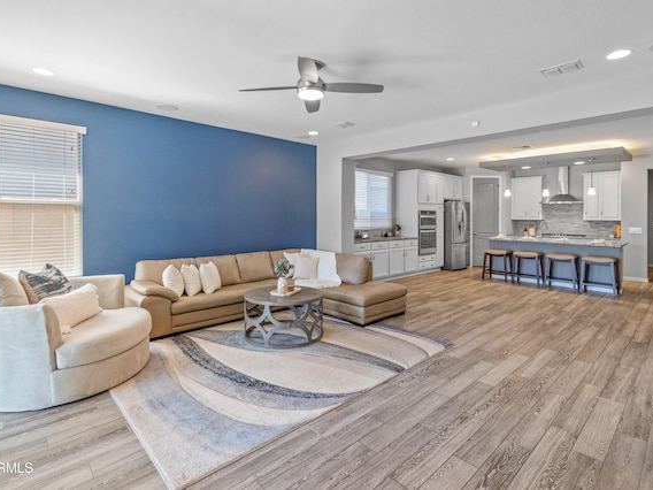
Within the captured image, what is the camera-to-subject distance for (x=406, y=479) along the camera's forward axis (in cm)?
193

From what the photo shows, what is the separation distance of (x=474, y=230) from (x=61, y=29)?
9453 mm

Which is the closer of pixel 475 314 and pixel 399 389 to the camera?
pixel 399 389

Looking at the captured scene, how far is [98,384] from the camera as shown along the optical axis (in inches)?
110

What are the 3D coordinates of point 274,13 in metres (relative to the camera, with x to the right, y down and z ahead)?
(-0.36, -1.58, 2.48)

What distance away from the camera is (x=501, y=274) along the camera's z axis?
26.6ft

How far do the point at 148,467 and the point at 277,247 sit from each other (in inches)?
176

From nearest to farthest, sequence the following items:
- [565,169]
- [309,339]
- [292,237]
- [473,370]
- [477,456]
1. [477,456]
2. [473,370]
3. [309,339]
4. [292,237]
5. [565,169]

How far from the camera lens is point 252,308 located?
4720 mm

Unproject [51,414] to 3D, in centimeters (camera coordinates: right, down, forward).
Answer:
(-194, 120, 253)

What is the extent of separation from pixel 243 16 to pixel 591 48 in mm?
2810

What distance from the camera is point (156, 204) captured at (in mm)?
4862

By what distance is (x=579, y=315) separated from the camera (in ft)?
16.8

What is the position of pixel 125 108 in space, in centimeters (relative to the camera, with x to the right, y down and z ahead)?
(-254, -172, 455)

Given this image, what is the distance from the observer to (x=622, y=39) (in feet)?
9.44

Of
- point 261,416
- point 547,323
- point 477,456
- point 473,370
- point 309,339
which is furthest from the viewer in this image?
point 547,323

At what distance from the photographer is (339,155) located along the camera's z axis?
6.50m

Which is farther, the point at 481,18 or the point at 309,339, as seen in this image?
the point at 309,339

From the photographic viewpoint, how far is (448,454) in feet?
6.98

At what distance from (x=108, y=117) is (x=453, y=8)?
403 centimetres

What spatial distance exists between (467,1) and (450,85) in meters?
1.51

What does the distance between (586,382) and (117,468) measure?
3481 millimetres

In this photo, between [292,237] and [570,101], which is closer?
[570,101]
